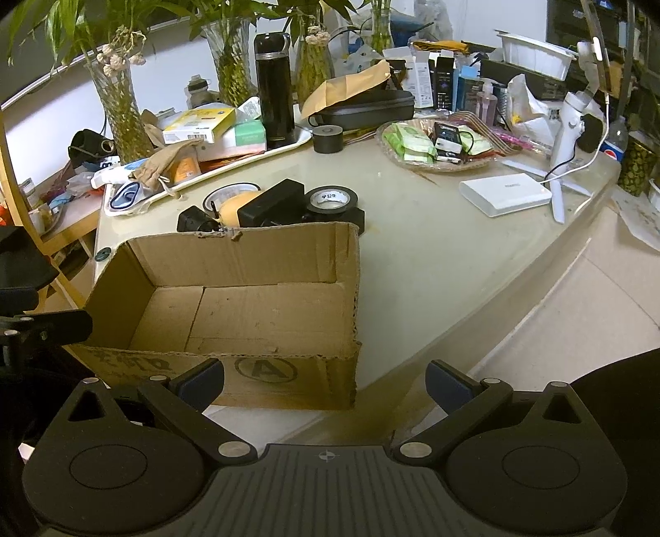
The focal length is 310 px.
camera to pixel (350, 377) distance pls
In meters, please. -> Approximately 0.181m.
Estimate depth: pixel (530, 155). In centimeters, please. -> About 50.4cm.
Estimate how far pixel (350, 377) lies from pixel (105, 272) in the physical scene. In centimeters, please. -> My estimate is 23.8cm.
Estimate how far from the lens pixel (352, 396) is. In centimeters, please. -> 20.3cm.
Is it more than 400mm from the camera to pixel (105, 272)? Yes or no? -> No
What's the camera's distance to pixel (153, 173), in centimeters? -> 41.7cm from the camera.
